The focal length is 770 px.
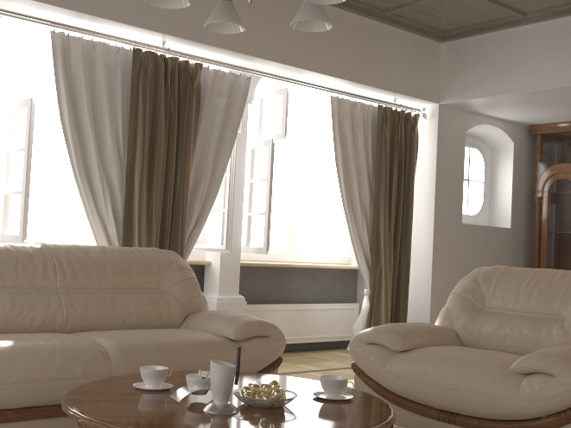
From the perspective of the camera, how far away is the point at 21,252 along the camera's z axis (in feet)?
12.7

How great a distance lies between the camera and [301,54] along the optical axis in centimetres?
582

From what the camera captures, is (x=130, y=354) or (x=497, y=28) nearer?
(x=130, y=354)

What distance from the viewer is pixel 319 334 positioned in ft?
23.1

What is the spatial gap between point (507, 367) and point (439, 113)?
151 inches

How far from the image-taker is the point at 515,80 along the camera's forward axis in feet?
20.8

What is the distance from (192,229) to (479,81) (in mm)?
2891

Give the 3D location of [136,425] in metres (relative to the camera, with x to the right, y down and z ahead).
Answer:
(-0.44, 0.62, 2.24)

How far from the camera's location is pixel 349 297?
7447mm

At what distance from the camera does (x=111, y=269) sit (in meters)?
4.13

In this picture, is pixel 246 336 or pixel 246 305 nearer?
pixel 246 336

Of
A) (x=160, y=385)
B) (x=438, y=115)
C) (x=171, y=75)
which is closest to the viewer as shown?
(x=160, y=385)

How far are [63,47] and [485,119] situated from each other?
13.9 ft

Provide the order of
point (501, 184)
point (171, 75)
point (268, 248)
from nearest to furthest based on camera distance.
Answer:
point (171, 75)
point (268, 248)
point (501, 184)

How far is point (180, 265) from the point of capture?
4.44 m

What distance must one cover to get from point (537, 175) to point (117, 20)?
4.71 meters

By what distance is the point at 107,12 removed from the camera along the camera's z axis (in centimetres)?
475

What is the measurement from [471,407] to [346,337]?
3829 mm

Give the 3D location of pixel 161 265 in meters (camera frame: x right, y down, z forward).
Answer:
(-0.71, 0.29, 4.37)

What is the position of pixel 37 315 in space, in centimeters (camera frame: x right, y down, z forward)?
(-122, 50, 373)

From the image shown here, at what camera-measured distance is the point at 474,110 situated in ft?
23.5

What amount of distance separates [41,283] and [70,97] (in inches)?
56.2

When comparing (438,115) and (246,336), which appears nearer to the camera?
(246,336)
